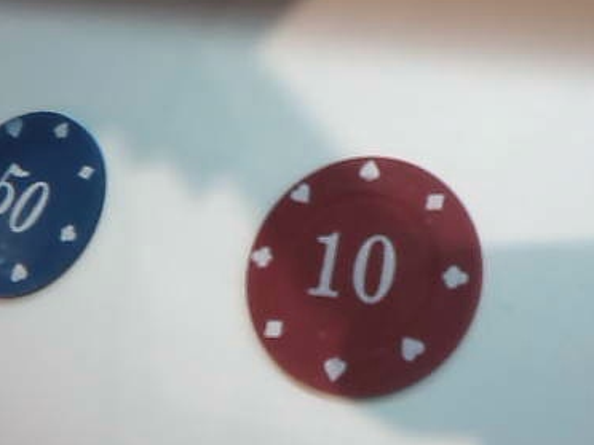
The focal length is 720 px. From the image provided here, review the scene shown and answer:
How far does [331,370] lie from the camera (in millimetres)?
112

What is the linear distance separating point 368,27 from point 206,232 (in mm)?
46

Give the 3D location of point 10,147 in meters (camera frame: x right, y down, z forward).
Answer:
(-0.059, -0.015, 0.152)

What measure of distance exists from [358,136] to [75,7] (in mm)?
76

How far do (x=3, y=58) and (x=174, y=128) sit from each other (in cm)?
5.2

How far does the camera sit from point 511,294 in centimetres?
10.5

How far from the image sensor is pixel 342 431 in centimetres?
10.9

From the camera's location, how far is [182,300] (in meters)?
0.127

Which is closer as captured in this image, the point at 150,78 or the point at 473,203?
the point at 473,203

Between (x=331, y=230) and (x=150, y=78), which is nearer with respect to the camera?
(x=331, y=230)

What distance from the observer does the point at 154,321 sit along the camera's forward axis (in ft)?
0.420

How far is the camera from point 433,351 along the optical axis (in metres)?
0.107

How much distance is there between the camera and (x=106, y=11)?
0.509 feet

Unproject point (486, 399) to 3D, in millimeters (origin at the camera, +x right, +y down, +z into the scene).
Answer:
(27, 25, 102)

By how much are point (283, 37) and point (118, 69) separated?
37mm

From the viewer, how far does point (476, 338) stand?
105mm

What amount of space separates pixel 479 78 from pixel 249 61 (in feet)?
0.143

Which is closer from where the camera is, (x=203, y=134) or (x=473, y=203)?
(x=473, y=203)

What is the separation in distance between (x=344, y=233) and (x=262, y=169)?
0.021 metres

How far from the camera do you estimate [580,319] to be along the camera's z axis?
101mm

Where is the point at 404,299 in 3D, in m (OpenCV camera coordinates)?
(0.017, 0.012, 0.111)
